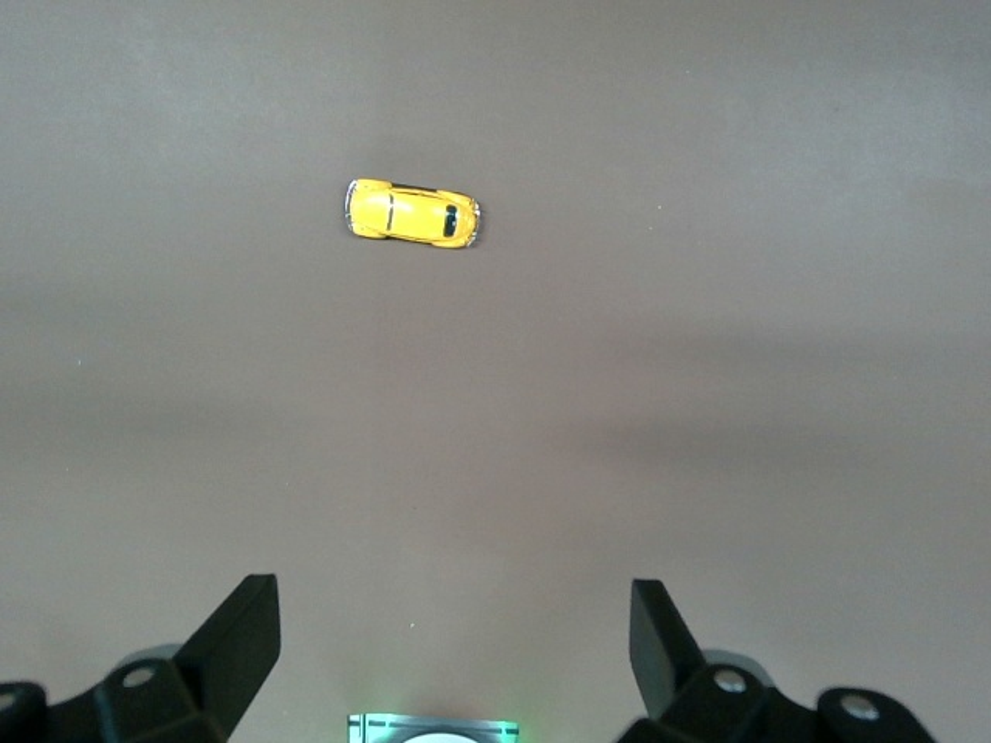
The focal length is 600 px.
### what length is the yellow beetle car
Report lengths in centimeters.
11.4cm

